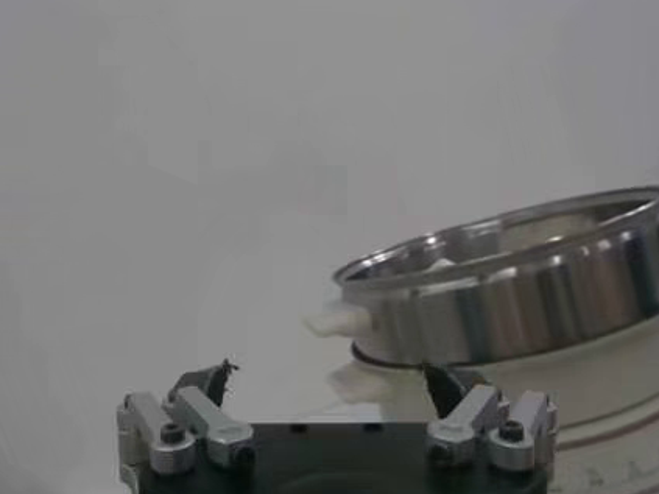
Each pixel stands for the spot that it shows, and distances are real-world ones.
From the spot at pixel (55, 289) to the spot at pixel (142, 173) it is 18.9 cm.
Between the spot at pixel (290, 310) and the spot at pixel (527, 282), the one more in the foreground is the spot at pixel (527, 282).
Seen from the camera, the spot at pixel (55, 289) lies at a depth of 64.7 cm.
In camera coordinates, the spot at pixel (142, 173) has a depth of 68.0 cm.
